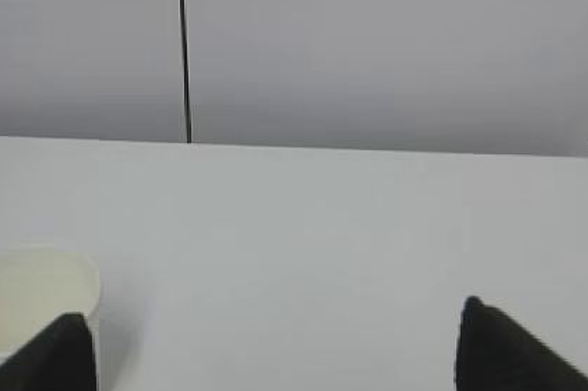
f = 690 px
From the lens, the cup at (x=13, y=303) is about 0.354 metres away.
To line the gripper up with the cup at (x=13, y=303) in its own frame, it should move 0.130 metres to the left and 0.120 metres down.
